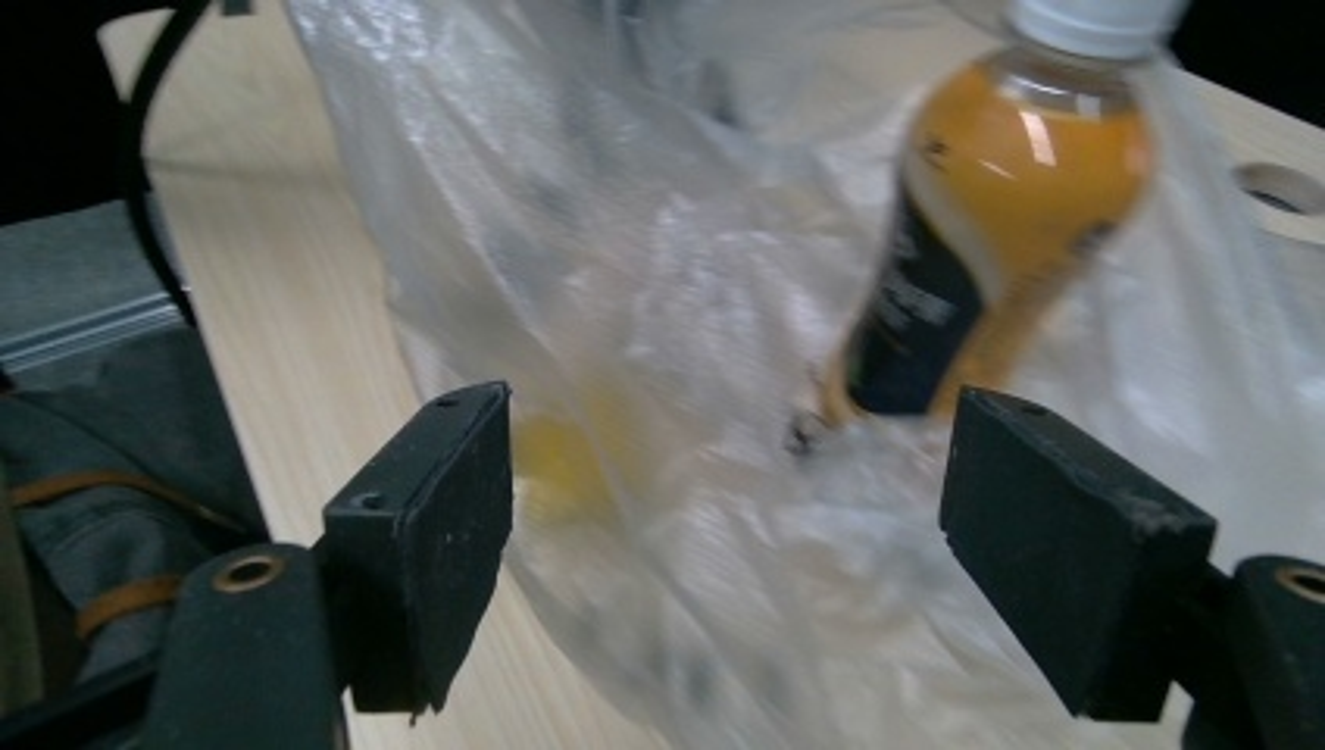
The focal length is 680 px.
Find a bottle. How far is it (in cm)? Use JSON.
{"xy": [1029, 151], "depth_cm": 15.4}
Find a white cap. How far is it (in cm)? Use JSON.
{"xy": [1101, 35], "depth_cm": 14.0}
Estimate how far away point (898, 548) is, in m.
0.22
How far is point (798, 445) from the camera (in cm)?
24.2
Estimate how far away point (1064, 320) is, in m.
0.26
